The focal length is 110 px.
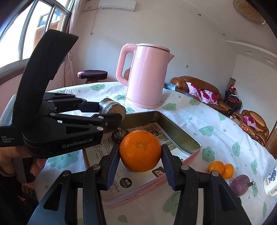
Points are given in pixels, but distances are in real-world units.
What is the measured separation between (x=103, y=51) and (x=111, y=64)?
1.226ft

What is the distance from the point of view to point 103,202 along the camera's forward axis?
0.266 feet

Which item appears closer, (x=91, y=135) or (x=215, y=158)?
(x=91, y=135)

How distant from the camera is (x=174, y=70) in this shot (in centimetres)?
246.8

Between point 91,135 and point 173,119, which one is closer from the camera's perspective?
point 91,135

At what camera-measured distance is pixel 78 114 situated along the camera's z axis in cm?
26.8

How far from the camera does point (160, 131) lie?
26.9cm

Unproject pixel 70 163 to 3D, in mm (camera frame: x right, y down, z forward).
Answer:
(-120, 77, 143)

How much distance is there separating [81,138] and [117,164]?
0.042 meters

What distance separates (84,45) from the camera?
1.677 m

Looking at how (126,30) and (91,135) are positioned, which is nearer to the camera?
(91,135)

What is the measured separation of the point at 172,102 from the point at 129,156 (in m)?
0.379

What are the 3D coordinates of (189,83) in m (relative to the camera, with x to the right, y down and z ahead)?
(1.201, -0.867, 2.279)

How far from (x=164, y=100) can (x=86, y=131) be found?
0.401 meters

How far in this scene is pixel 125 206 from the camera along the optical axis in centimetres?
10.9

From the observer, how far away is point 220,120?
32.4 centimetres

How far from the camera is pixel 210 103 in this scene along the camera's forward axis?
2272mm

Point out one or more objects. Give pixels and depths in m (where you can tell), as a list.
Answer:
- purple passion fruit [239,185]
- dark wrinkled fruit [119,135]: 0.203 m
